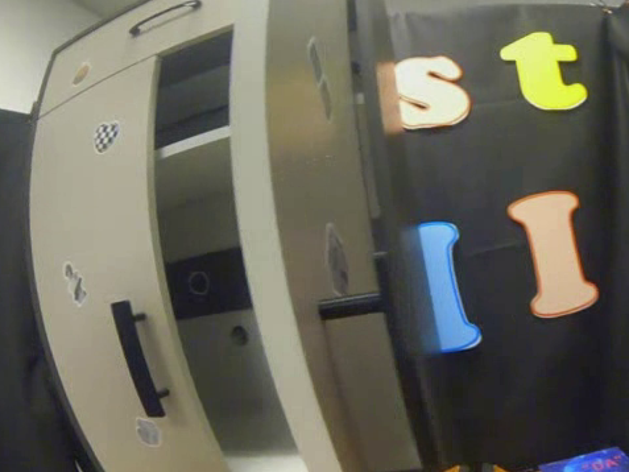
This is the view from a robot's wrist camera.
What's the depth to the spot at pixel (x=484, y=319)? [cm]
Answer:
That's 82.0 centimeters.
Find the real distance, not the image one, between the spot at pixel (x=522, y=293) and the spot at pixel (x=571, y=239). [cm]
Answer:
Just about 18.0 centimeters.
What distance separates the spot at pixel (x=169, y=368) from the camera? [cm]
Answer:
Close to 44.5 centimeters.
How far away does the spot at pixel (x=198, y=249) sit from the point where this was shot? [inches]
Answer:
It's roughly 29.9 inches from the lens.
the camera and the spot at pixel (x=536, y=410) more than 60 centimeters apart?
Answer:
Yes.
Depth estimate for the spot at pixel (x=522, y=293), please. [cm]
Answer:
80.7 centimeters, roughly.
